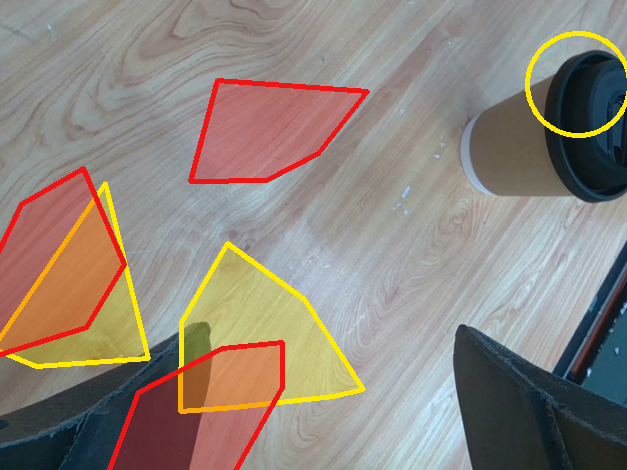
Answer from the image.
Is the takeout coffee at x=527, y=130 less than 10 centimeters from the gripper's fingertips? No.
